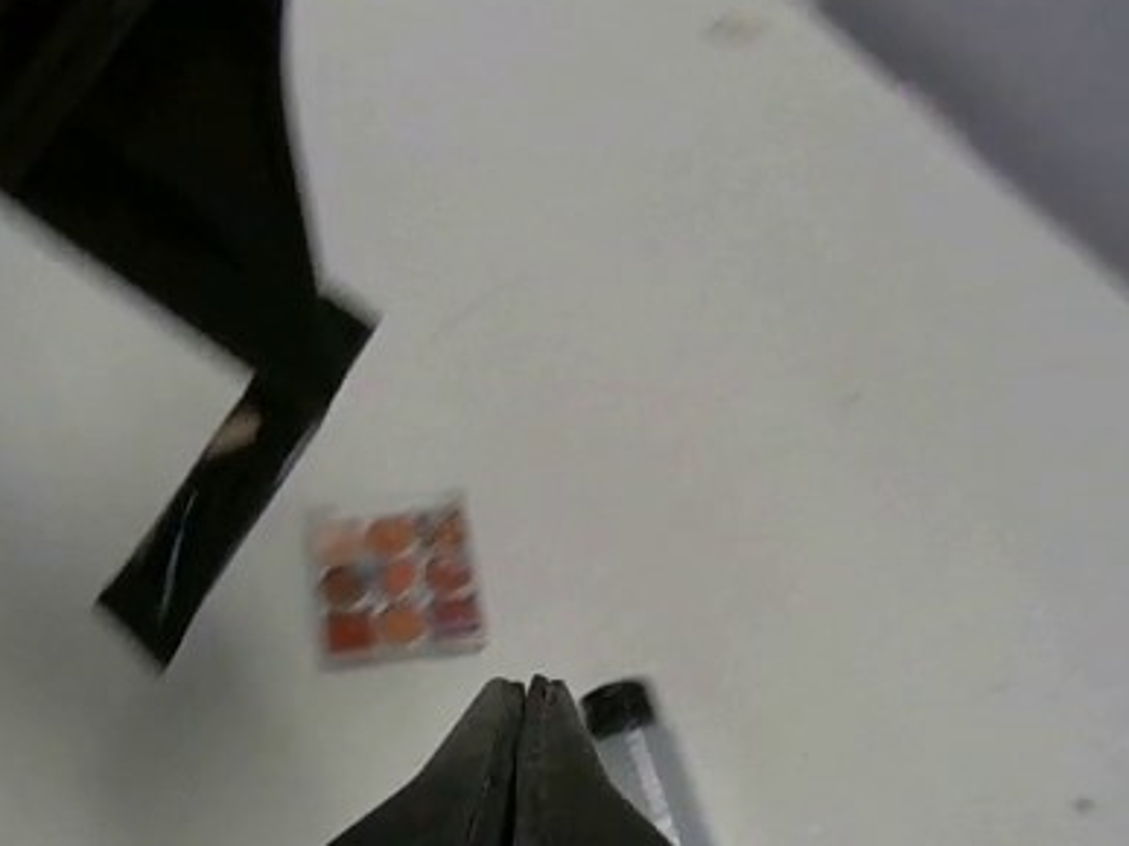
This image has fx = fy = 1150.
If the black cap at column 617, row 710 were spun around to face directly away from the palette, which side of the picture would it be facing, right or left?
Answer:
right
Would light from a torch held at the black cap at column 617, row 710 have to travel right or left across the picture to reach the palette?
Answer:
left
